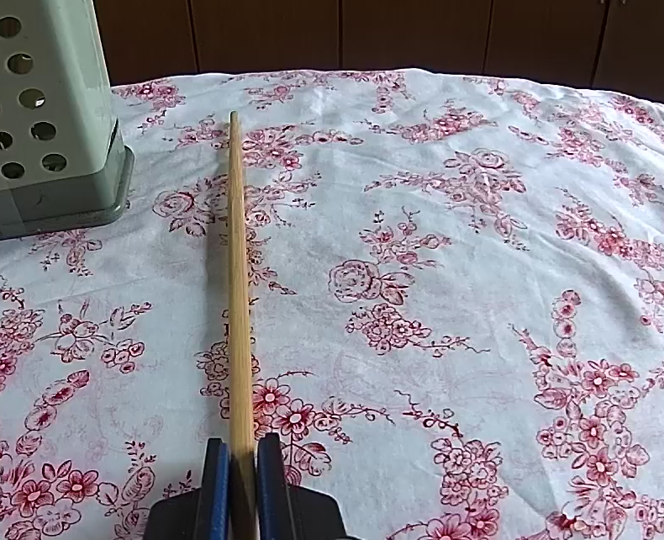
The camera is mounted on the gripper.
<question>Is the surface at (621, 450) farther from the camera than the surface at (650, 264)?
Options: Yes | No</question>
<answer>No</answer>
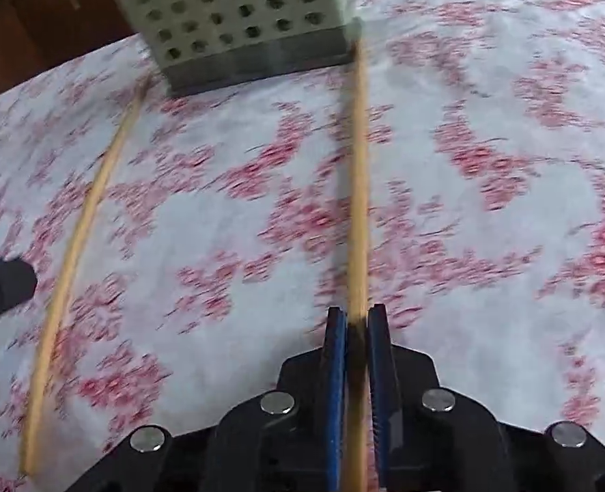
<question>Is the surface at (192, 187) farther from the camera than the surface at (463, 10)?
Options: Yes | No</question>
<answer>No</answer>
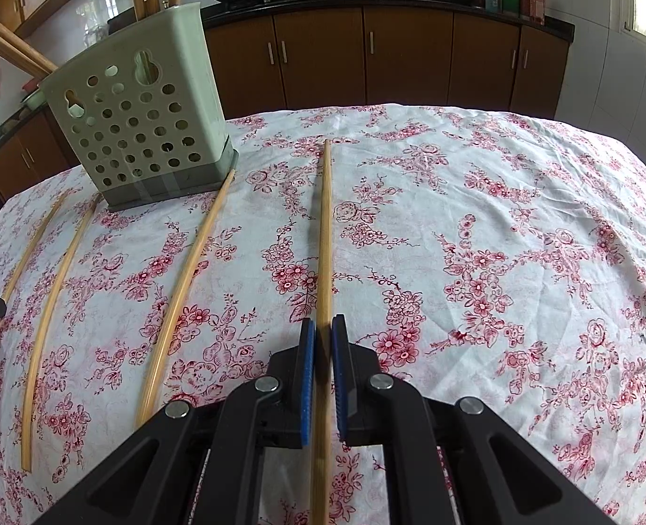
<question>Is the surface at (192, 21) farther from the camera than the surface at (481, 183)?
Options: Yes | No</question>
<answer>No</answer>
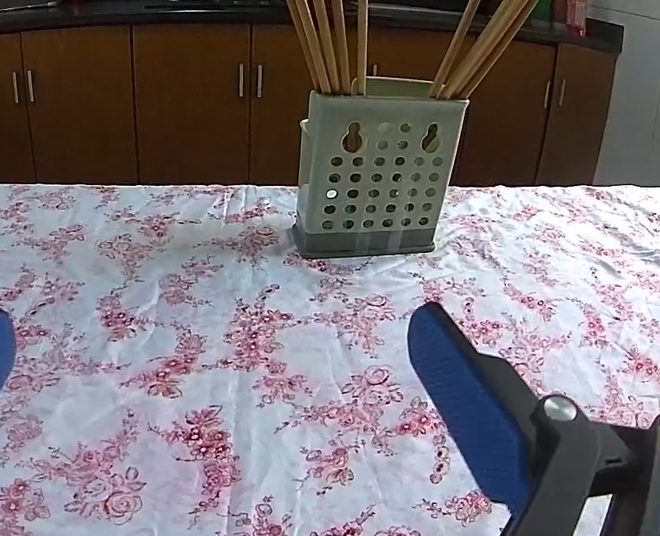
<question>Is the surface at (2, 215) farther from the camera than the surface at (99, 42)?
Options: Yes | No</question>
<answer>No</answer>
